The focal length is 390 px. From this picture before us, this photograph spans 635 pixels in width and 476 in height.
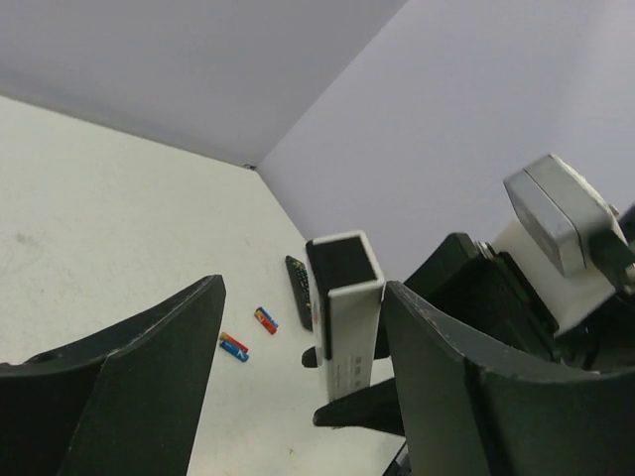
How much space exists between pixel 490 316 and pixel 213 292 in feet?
0.466

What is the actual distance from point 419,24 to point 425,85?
0.144 m

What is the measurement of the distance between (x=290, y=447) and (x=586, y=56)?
836mm

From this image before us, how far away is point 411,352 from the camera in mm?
107

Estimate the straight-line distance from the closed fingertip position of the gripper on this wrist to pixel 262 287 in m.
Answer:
0.539

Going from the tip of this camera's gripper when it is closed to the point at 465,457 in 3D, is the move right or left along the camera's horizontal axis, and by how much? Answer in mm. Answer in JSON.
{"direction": "right", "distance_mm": 33}

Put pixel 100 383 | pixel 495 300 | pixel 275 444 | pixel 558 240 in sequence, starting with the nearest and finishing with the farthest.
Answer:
pixel 100 383, pixel 558 240, pixel 495 300, pixel 275 444

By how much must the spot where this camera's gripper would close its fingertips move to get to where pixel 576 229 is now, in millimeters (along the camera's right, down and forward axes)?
(106, -22, 0)

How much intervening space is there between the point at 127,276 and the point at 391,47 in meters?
0.765

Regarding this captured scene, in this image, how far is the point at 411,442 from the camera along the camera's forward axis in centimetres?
10.7

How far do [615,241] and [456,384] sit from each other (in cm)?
11.8

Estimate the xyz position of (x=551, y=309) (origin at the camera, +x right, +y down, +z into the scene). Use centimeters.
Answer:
(11.1, 3.2, 18.2)

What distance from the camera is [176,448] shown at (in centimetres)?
10.4

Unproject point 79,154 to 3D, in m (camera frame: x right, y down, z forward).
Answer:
(-0.343, -0.129, 0.562)

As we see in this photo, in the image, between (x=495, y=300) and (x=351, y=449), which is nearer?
(x=495, y=300)

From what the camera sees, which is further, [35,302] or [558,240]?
[35,302]

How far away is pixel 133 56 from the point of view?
0.625 metres

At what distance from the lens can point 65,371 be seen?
60 millimetres

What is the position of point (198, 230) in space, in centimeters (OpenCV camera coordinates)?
(-19.5, -2.0, 65.2)

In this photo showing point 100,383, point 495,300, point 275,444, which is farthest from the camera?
point 275,444

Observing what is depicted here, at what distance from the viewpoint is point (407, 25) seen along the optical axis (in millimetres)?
879

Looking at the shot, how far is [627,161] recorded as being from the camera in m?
0.680

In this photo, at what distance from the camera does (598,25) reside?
0.708 m

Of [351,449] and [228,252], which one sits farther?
[228,252]

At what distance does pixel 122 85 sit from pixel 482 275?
0.675 meters

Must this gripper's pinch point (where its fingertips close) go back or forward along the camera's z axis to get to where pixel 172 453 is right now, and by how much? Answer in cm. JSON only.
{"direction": "back", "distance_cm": 4.8}

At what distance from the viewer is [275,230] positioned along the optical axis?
0.868 m
